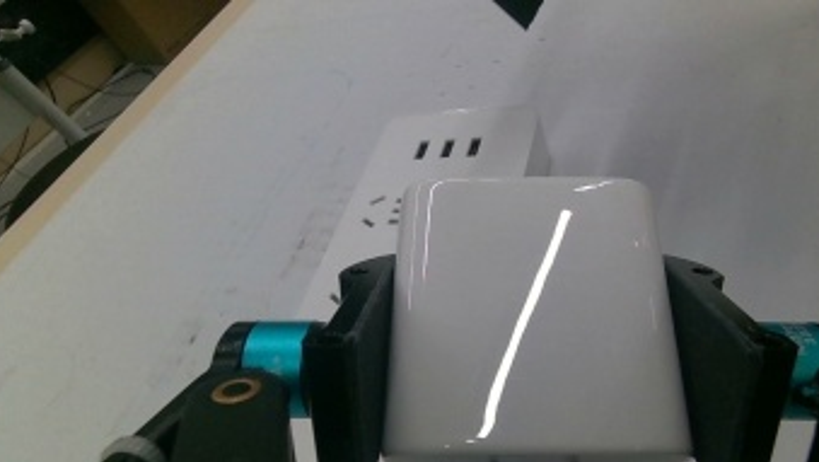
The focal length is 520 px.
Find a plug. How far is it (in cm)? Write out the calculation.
Location: (537, 373)
Endpoints: (390, 376), (680, 376)
Size in pixels = 680 - 390 = 290 px
True size ≈ 5.1 cm
Distance from the camera = focal length · true size / size in pixels = 520 · 5.1 / 290 = 9.1 cm
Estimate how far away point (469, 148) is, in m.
0.259
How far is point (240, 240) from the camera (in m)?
0.319
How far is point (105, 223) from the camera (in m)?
0.374
